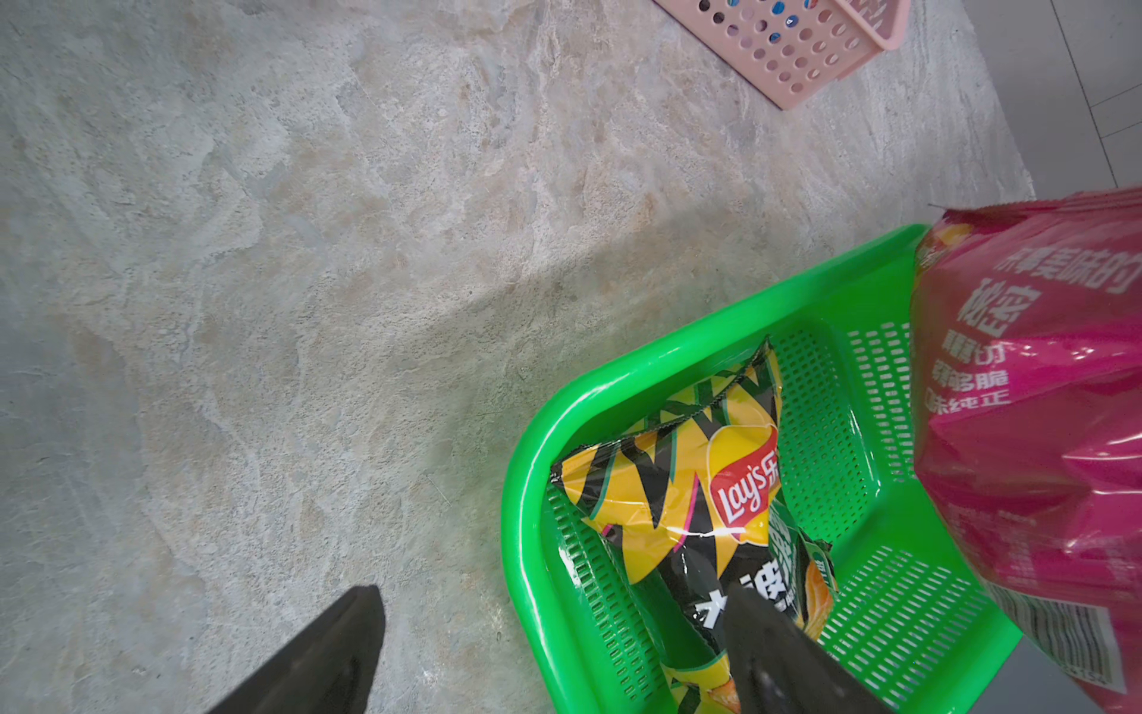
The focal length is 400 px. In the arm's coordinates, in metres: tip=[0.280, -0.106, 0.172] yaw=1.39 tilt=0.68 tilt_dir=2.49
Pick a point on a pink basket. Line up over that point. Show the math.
Pink basket: at (791, 43)
Spot straight below the gripper: (497, 525)
Gap right in the picture ≈ 0.235 m
Gap up in the picture ≈ 0.314 m
Picture right, in the arm's axes = (cos(yaw), sin(yaw)) = (cos(1.39), sin(1.39)) = (0.180, 0.984)
Picture up, in the arm's axes = (-sin(yaw), cos(yaw)) = (-0.984, 0.180)
Move = gap right × picture right + gap up × picture up = 0.235 × (0.180, 0.984) + 0.314 × (-0.984, 0.180) = (-0.267, 0.288) m
New position = tip + move = (0.280, -0.106) + (-0.267, 0.288) = (0.013, 0.182) m
Distance to move = √((-0.267)² + 0.288²) = 0.393 m
Lined up before the move (within 0.02 m)? 0.393 ≥ 0.02, so no
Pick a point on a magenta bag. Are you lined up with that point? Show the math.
Magenta bag: at (1029, 273)
Spot straight below the gripper: (497, 525)
Gap right in the picture ≈ 0.182 m
Gap up in the picture ≈ 0.089 m
Picture right, in the arm's axes = (cos(yaw), sin(yaw)) = (cos(1.39), sin(1.39)) = (0.180, 0.984)
Picture up, in the arm's axes = (-sin(yaw), cos(yaw)) = (-0.984, 0.180)
Move = gap right × picture right + gap up × picture up = 0.182 × (0.180, 0.984) + 0.089 × (-0.984, 0.180) = (-0.055, 0.195) m
New position = tip + move = (0.280, -0.106) + (-0.055, 0.195) = (0.225, 0.089) m
Distance to move = √((-0.055)² + 0.195²) = 0.203 m
Lined up (within 0.02 m)? 0.203 ≥ 0.02, so no
